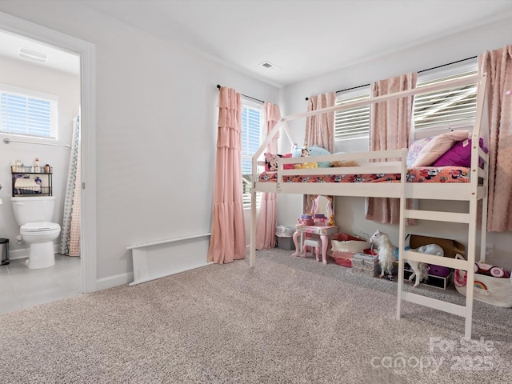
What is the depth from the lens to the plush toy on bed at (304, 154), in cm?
265.0
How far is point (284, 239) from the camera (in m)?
3.590
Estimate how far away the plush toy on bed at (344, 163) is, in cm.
253.1
